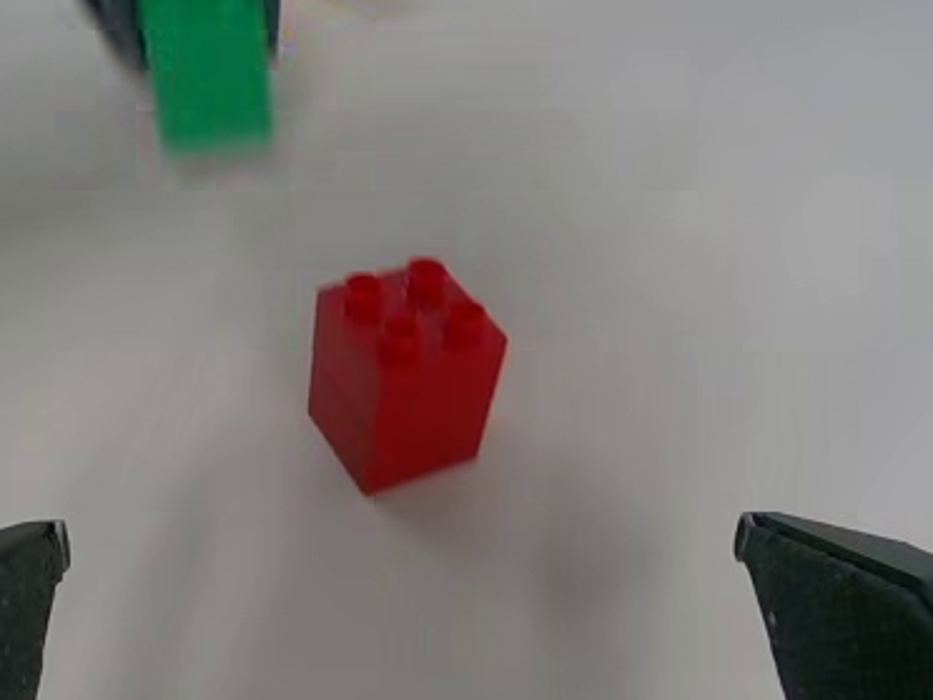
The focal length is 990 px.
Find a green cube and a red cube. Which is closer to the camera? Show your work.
Green cube: at (206, 8), depth ≈ 24.1 cm
Red cube: at (407, 347), depth ≈ 19.1 cm
Comparison: 19.1 < 24.1
Closer: red cube
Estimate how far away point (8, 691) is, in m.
0.09
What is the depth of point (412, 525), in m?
0.22
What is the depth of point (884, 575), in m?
0.08
